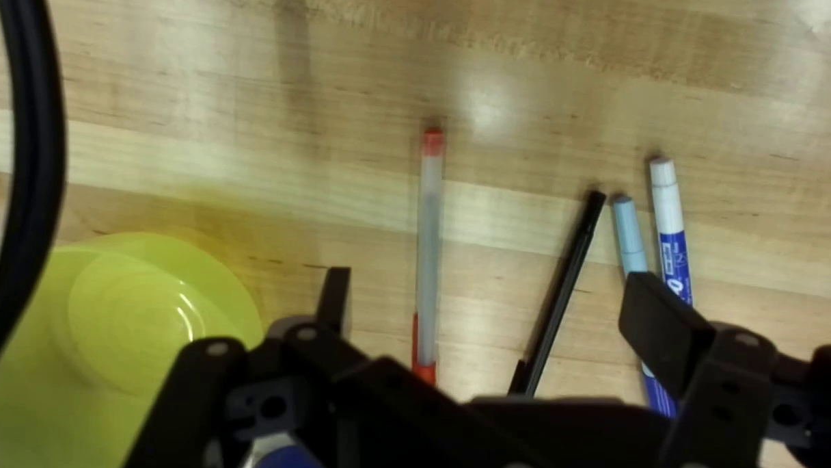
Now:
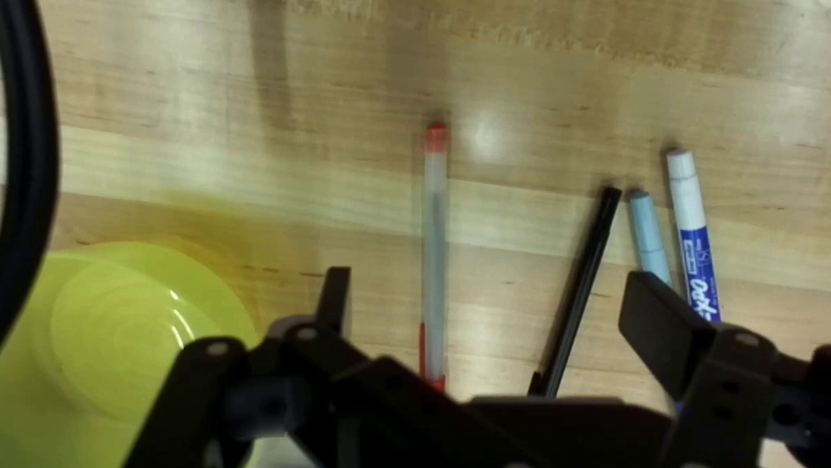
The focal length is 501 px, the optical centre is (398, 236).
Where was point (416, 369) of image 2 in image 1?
[410, 360]
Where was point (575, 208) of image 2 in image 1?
[562, 210]
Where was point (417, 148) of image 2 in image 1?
[415, 150]
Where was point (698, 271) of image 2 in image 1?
[675, 271]
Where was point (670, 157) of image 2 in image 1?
[653, 165]
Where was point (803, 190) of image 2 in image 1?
[777, 198]
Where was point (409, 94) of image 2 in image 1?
[408, 100]
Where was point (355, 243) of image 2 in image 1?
[354, 238]
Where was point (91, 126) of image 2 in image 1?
[107, 123]
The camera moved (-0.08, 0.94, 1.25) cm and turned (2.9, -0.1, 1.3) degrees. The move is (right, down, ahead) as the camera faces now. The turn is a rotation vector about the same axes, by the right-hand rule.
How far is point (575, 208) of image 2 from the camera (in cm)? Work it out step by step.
Match in image 1: (562, 210)
Lens distortion: small
Without the rotation = (562, 210) rotated by (-2.9, 0.1, -1.3) degrees = (562, 232)
Shift in y = 232 - 208 = 24 px
Pixels from centre = 232 - 236 = -4 px
Depth = (focal length * move down - pixels from centre * move ahead) / shift = (501 * 0.94 - (-4) * 1.25) / 24 = (470.94 - (-5)) / 24 = 475.94 / 24 = 19.8 cm
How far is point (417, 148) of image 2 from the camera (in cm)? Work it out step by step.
Match in image 1: (415, 150)
Lens distortion: small
Without the rotation = (415, 150) rotated by (-2.9, 0.1, -1.3) degrees = (414, 176)
Shift in y = 176 - 148 = 28 px
Pixels from centre = 176 - 236 = -60 px
Depth = (focal length * move down - pixels from centre * move ahead) / shift = (501 * 0.94 - (-60) * 1.25) / 28 = (470.94 - (-75)) / 28 = 545.94 / 28 = 19.5 cm
